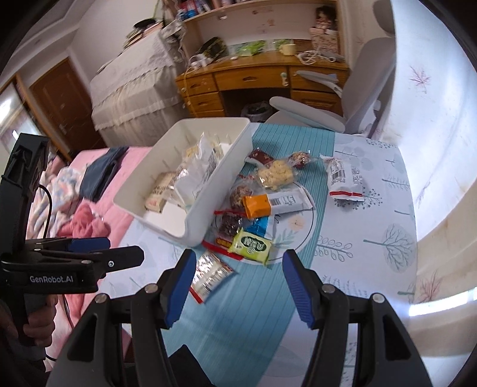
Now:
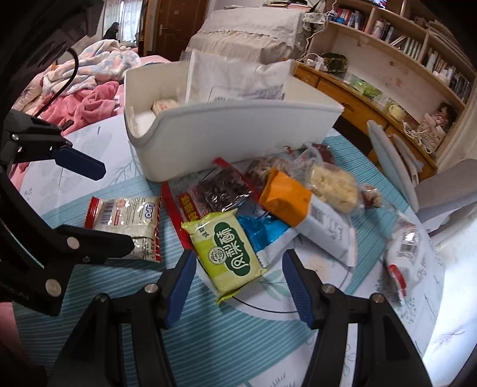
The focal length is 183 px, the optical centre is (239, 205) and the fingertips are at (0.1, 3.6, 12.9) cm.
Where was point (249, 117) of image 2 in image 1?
[213, 185]
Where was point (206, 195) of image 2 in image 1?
[225, 232]
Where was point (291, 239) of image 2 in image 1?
[273, 219]
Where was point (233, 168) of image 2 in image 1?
[226, 211]
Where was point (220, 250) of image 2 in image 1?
[250, 247]
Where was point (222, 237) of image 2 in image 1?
[246, 242]
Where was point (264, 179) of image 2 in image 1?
[242, 205]
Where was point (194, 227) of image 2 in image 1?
[234, 248]
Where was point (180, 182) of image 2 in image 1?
[210, 236]
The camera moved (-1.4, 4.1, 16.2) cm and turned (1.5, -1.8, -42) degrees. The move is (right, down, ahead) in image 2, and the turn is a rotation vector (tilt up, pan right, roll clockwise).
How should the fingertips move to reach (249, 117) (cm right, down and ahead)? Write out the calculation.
Same point in image 1: (213, 185)
Lens distortion: too large to triangulate
Depth by eye ≈ 16.6 cm
Right of the camera ≈ 1.0 cm
Down from the camera ≈ -8.7 cm
From the fingertips = (right, down, depth) − fingertips = (1.0, -8.7, 16.6) − (0.1, 3.6, 12.9) = (0.9, -12.3, 3.7) cm
Between the fingers? no
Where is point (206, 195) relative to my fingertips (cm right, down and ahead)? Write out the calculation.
Same point in image 1: (225, 232)
Lens distortion: small
Without the rotation = (225, 232) rotated by (-1.5, 1.8, 42) degrees = (214, 222)
Disparity in y = 222 − 195 = 27 px
Pixels from centre = 222 − 205 = 17 px
Depth = (focal length × move down − pixels from centre × move ahead) ÷ disparity = (183 × 4.1 − 17 × 16.2) ÷ 27 = (750.3 − 275.4) ÷ 27 = 474.9 ÷ 27 = 17.6 cm
Right of the camera = (x − centre x) × depth ÷ focal length = (206 − 239) × 17.6 ÷ 183 = -3.2 cm
Down from the camera = (y − centre y) × depth ÷ focal length = (195 − 205) × 17.6 ÷ 183 = -1.0 cm
From the fingertips = (right, down, depth) − fingertips = (-3.2, -1.0, 17.6) − (0.1, 3.6, 12.9) = (-3.3, -4.6, 4.7) cm
Between the fingers? no
